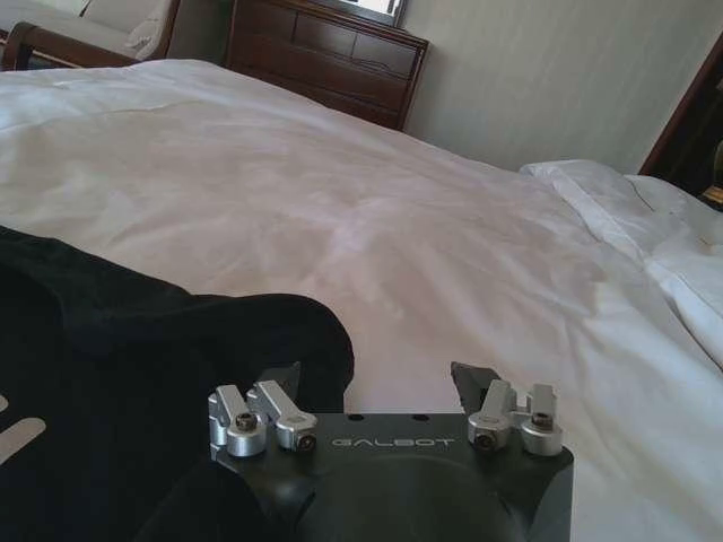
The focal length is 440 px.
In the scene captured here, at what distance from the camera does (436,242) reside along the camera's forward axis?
1.731 ft

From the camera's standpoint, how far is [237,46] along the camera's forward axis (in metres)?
2.616

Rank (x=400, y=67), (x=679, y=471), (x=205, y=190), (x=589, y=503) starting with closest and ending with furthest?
(x=589, y=503), (x=679, y=471), (x=205, y=190), (x=400, y=67)

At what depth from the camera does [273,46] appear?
2579mm

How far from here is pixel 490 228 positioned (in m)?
0.634

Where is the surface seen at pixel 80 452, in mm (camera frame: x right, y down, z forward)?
(-136, 89, 216)

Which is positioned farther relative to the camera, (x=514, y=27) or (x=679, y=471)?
(x=514, y=27)

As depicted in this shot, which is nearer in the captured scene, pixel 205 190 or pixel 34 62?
pixel 205 190

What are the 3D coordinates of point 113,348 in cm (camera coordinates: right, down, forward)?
(-14.0, 4.4, 25.5)

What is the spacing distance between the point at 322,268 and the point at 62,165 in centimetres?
30.5

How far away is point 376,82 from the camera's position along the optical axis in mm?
2564

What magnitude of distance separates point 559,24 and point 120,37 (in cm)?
269.8

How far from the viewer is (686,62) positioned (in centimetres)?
263.1

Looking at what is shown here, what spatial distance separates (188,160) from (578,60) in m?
2.935

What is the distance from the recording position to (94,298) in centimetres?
26.8

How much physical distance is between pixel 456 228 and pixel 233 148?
13.85 inches

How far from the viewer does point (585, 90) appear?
2795 mm

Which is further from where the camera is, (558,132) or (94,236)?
(558,132)

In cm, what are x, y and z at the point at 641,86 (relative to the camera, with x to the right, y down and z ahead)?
(177.2, -116.3, 272.6)

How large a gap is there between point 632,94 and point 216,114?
291.6 cm

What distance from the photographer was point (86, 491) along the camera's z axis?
202 mm

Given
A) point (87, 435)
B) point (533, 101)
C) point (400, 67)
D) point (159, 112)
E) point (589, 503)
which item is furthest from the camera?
point (533, 101)

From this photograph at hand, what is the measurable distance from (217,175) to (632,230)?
0.719m
